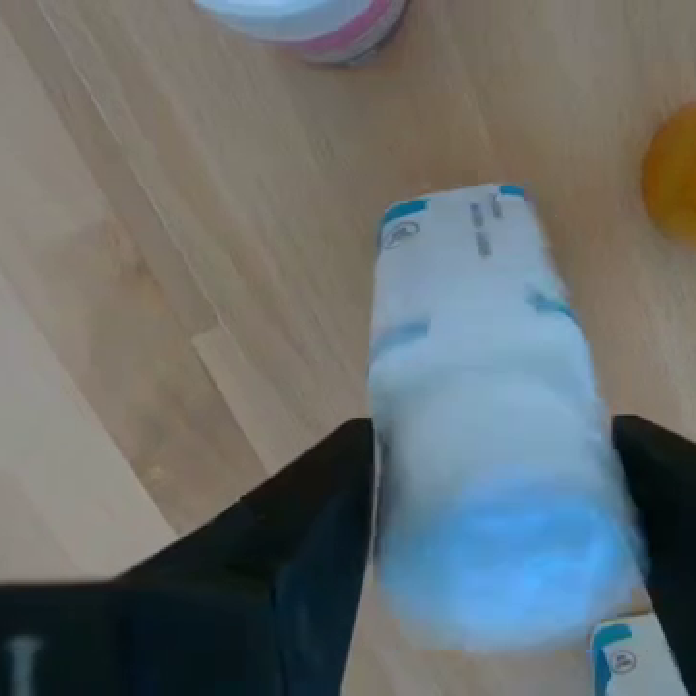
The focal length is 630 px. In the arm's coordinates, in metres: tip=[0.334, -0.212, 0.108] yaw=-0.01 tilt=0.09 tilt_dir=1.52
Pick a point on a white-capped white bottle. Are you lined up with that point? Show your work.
White-capped white bottle: at (505, 544)
Where the gripper would land: (488, 453)
Offset right in the picture ≈ 0.000 m
Offset up in the picture ≈ 0.001 m
Picture right, in the arm's axes = (cos(yaw), sin(yaw)) = (cos(-0.01), sin(-0.01)) = (1.000, -0.010)
Picture up, in the arm's axes = (-sin(yaw), cos(yaw)) = (0.010, 1.000)
Move = offset right × picture right + offset up × picture up = 0.000 × (1.000, -0.010) + 0.001 × (0.010, 1.000) = (0.000, 0.001) m
Goal = tip + move = (0.334, -0.212) + (0.000, 0.001) = (0.334, -0.211) m
Length of the move = √(0.000² + 0.001²) = 0.001 m
Lined up (within 0.02 m)? 0.001 < 0.02, so yes
